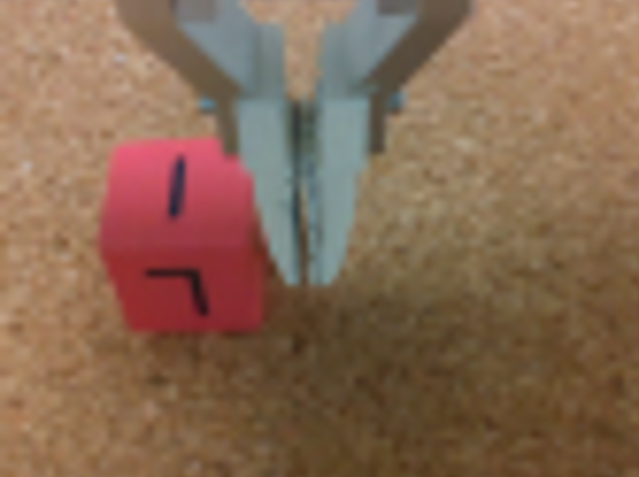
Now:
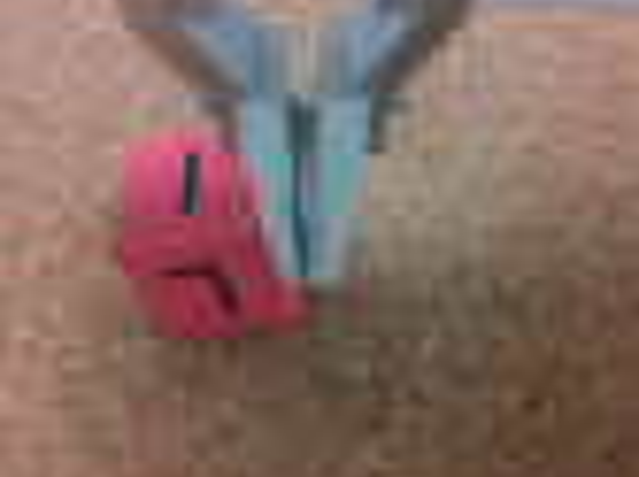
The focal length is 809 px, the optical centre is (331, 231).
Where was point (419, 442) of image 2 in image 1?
[195, 392]
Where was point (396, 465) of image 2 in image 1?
[173, 415]
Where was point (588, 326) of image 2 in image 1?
[352, 275]
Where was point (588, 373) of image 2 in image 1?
[349, 314]
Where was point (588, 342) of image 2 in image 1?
[351, 288]
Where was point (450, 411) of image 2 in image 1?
[225, 362]
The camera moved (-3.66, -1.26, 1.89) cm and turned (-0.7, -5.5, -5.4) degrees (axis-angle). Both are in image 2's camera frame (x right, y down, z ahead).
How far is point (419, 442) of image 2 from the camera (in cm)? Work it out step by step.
Match in image 1: (195, 392)
Lens distortion: small
Corrected for the turn = (195, 392) rotated by (0.7, 5.5, 5.4) degrees = (260, 370)
Parallax in x = 260 - 419 = -159 px
Pixels from centre = 260 - 331 = -71 px
Depth = (focal length * move right - pixels from centre * move ahead) / parallax = (809 * (-3.66) - (-71) * 1.89) / (-159) = (-2960.94 - (-134.19)) / (-159) = -2826.75 / (-159) = 17.8 cm
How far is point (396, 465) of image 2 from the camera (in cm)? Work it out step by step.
Match in image 1: (173, 415)
Lens distortion: small
Corrected for the turn = (173, 415) rotated by (0.7, 5.5, 5.4) degrees = (237, 390)
Parallax in x = 237 - 396 = -159 px
Pixels from centre = 237 - 331 = -94 px
Depth = (focal length * move right - pixels from centre * move ahead) / parallax = (809 * (-3.66) - (-94) * 1.89) / (-159) = (-2960.94 - (-177.66)) / (-159) = -2783.28 / (-159) = 17.5 cm
